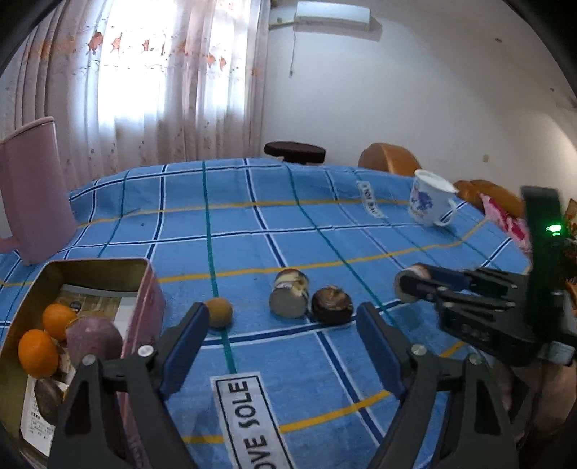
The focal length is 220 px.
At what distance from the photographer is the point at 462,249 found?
0.32 m

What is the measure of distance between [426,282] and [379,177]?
1.174 feet

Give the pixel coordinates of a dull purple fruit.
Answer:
[94, 339]

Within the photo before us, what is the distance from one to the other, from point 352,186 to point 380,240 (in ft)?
0.49

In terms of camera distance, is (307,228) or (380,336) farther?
(307,228)

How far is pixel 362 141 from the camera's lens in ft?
7.06

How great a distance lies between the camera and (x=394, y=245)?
30.9 cm

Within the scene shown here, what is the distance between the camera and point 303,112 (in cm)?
215.3

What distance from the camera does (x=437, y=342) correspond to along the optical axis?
0.17m

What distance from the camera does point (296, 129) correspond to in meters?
2.27

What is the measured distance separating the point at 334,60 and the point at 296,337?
8.782 ft

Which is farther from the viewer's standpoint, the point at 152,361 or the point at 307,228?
the point at 307,228

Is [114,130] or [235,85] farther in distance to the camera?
[235,85]

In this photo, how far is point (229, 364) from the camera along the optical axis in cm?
14.6

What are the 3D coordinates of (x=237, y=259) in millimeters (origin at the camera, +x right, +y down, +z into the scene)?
(-51, 15, 251)

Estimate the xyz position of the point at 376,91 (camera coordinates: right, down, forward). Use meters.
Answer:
(1.028, -1.680, 1.794)

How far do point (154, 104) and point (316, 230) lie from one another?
125.2 centimetres

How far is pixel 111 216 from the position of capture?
0.980 feet
